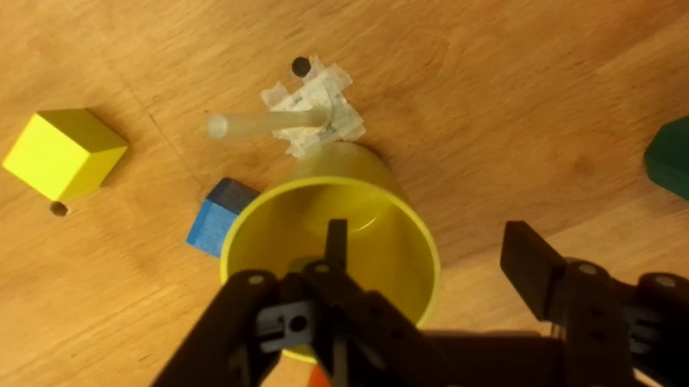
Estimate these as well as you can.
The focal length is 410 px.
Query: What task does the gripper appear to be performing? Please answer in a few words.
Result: Grasping a yellow cup
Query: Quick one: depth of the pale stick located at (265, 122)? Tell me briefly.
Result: The depth is 0.140 metres.
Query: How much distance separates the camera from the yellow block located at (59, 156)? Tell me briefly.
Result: 0.190 metres or so.
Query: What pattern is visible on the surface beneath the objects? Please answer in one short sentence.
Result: The surface displays a natural wood grain pattern.
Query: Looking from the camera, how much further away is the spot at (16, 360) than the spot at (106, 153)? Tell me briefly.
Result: Depth difference is 0.077 metres.
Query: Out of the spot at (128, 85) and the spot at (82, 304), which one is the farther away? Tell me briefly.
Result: Probably the spot at (82, 304).
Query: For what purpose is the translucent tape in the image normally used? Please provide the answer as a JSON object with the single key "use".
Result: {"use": "sticking or fastening things together"}
